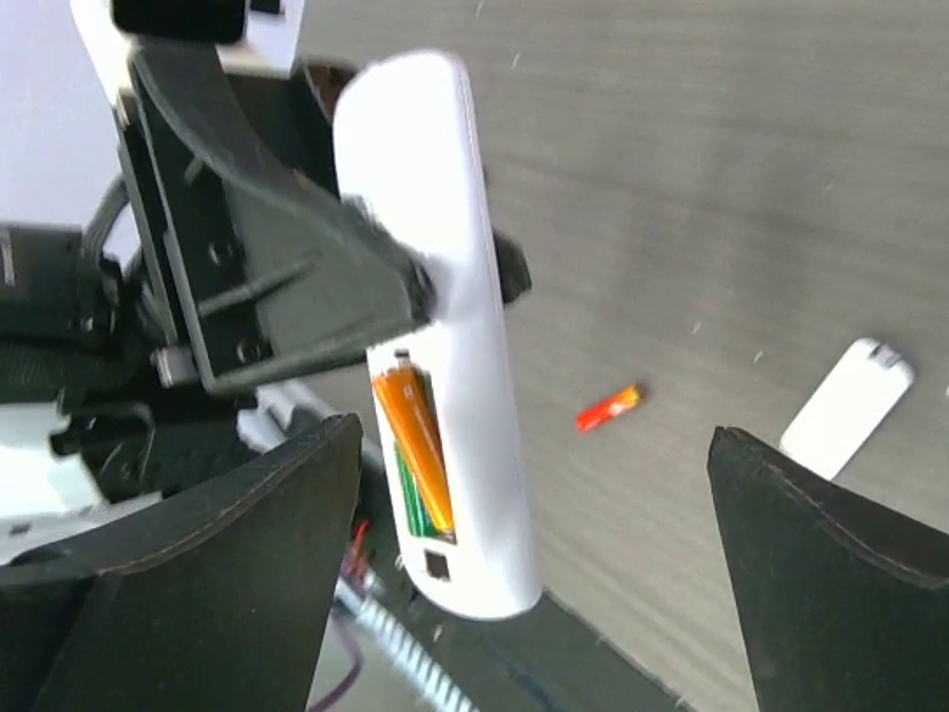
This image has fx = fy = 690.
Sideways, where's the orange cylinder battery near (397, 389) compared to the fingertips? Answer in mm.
Best guess: 33 millimetres left.
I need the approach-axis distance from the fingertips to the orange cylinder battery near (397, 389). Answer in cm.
I'd say 1.8 centimetres.
